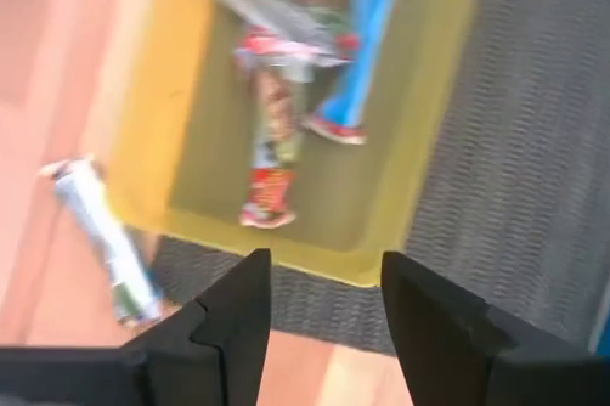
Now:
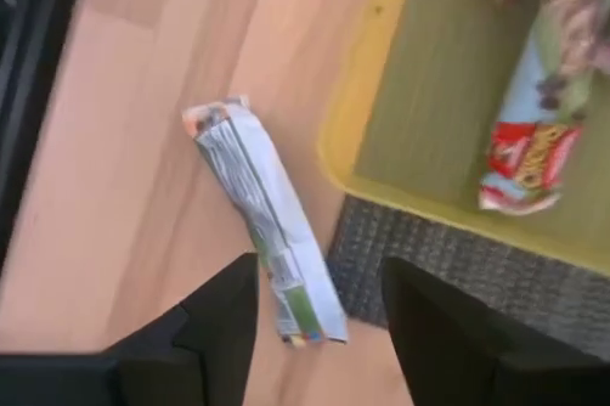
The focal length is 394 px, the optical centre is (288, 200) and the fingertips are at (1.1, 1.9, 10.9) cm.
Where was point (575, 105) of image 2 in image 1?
[285, 157]
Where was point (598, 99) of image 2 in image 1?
[308, 152]
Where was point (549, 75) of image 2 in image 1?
[265, 140]
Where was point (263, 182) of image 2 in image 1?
[99, 217]
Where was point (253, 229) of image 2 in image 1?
[97, 253]
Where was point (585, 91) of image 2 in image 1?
[292, 149]
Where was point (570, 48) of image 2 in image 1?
[275, 123]
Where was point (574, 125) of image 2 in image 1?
[289, 170]
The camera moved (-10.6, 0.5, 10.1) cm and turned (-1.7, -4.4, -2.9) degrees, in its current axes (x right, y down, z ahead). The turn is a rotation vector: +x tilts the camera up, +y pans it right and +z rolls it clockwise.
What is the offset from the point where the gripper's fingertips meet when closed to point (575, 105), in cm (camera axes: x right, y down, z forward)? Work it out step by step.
Match in image 1: (285, 157)
Lens distortion: small
Corrected for the turn = (285, 157) rotated by (1.7, 4.4, 2.9) degrees = (318, 146)
Shift in x = 318 - 575 = -257 px
Pixels from centre = 318 - 288 = 30 px
Depth = (focal length × move right - pixels from centre × move ahead) / shift = (394 × (-10.6) - 30 × 10.1) / (-257) = (-4176.4 - 303) / (-257) = -4479.4 / (-257) = 17.4 cm
Right of the camera ≈ 12.8 cm
Down from the camera ≈ -4.3 cm
From the fingertips = (right, down, depth) - fingertips = (12.8, -4.3, 17.4) - (1.1, 1.9, 10.9) = (11.7, -6.2, 6.5) cm
Between the fingers? no
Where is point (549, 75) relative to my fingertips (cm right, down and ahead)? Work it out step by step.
Match in image 1: (265, 140)
Lens distortion: small
Corrected for the turn = (265, 140) rotated by (1.7, 4.4, 2.9) degrees = (299, 128)
Shift in x = 299 - 549 = -250 px
Pixels from centre = 299 - 288 = 11 px
Depth = (focal length × move right - pixels from centre × move ahead) / shift = (394 × (-10.6) - 11 × 10.1) / (-250) = (-4176.4 - 111.1) / (-250) = -4287.5 / (-250) = 17.1 cm
Right of the camera ≈ 11.5 cm
Down from the camera ≈ -5.5 cm
From the fingertips = (right, down, depth) - fingertips = (11.5, -5.5, 17.1) - (1.1, 1.9, 10.9) = (10.4, -7.4, 6.2) cm
Between the fingers? no
